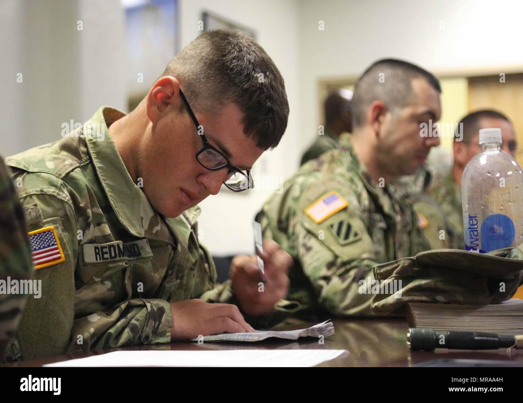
The camouflage uniform seen at (105, 249) — depth? Tell me briefly.
Roughly 112.3 centimeters from the viewpoint.

What is the depth value of the black eyeglasses seen at (219, 160)? Tell me briefly.
118.0 centimeters, roughly.

need distance the open notebook seen at (266, 334) to the camouflage uniform seen at (105, 249)
Tell me briefly.
About 23.0 centimeters, straight-line.

